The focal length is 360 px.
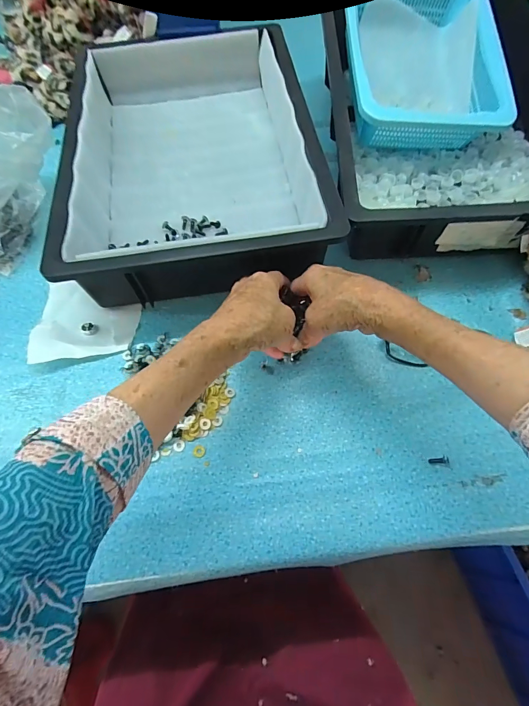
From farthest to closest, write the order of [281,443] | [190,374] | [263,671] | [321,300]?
1. [263,671]
2. [281,443]
3. [321,300]
4. [190,374]

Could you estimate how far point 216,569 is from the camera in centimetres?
31.4

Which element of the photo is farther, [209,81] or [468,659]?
[468,659]

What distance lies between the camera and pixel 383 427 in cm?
36.4

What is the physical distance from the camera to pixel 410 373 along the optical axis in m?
0.389

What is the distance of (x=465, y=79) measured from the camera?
1.730 feet

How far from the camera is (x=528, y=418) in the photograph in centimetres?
21.6

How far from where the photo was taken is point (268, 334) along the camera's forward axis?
0.970ft

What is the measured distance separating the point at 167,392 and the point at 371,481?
21.7cm

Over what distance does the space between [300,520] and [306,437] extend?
0.077m

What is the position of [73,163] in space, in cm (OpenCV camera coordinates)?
(-22.0, -21.8, 41.3)

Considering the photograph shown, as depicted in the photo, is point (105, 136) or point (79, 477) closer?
point (79, 477)

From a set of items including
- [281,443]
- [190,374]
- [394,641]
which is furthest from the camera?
[394,641]

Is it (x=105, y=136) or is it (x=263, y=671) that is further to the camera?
(x=105, y=136)

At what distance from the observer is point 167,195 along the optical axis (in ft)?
1.665

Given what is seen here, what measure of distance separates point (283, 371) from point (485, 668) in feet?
3.225

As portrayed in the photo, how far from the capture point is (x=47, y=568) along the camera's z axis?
0.181 meters

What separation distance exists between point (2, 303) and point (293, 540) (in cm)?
44.3

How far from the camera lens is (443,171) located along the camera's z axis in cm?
49.4

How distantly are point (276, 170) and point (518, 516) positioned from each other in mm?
497

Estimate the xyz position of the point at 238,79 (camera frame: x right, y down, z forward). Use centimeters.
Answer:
(-4.3, -45.4, 59.4)

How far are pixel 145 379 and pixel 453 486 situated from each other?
0.967 feet

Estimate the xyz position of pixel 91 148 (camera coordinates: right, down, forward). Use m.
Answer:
(-0.225, -0.265, 0.466)
